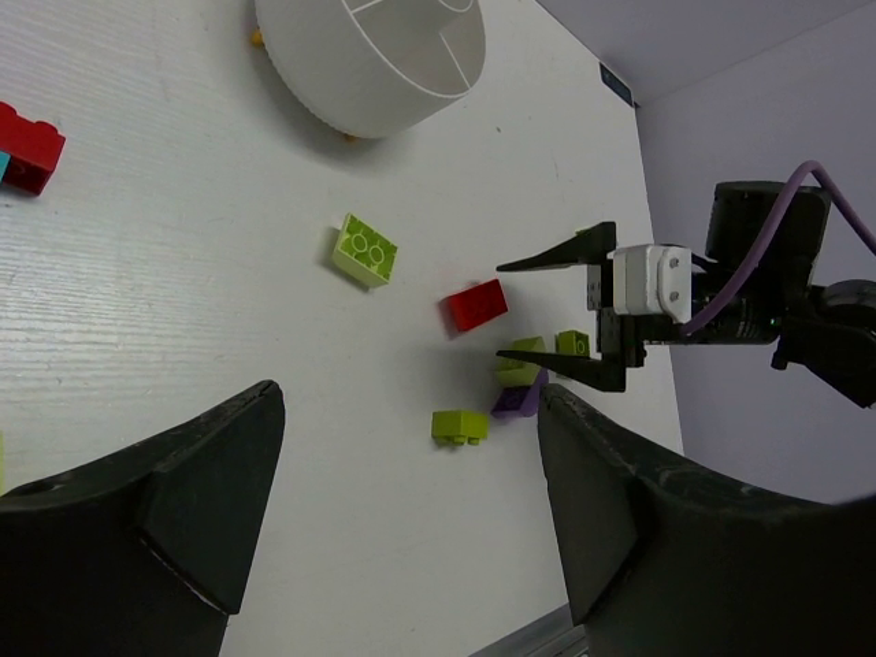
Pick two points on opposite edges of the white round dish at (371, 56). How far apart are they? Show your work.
Actual size ≈ 14.7 cm
Opposite edges: (275, 69), (482, 69)
Apparent size = 482 - 275 = 207 px
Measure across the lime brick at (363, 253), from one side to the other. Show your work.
Actual size ≈ 3.7 cm
Opposite edges: (349, 275), (378, 233)
Apparent size = sqrt((378 - 349)^2 + (275 - 233)^2) = 51 px
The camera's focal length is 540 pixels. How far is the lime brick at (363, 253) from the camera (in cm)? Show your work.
Distance from the camera = focal length * actual size / apparent size = 540 * 3.7 / 51 = 39.2 cm
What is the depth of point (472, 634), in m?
0.422
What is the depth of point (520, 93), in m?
0.607
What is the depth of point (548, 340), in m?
0.567
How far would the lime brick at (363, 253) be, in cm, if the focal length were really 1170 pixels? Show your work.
Distance from the camera = focal length * actual size / apparent size = 1170 * 3.7 / 51 = 84.9 cm
